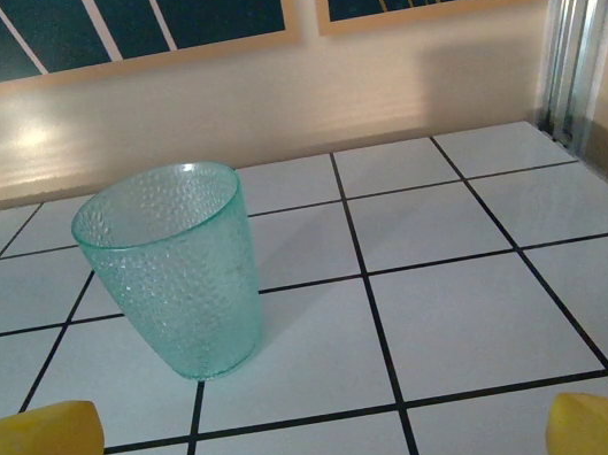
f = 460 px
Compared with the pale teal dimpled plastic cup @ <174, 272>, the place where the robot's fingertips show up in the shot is lower.
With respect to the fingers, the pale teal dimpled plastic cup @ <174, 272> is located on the left.
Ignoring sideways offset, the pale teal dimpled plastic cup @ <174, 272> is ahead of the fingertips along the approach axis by 96 mm.
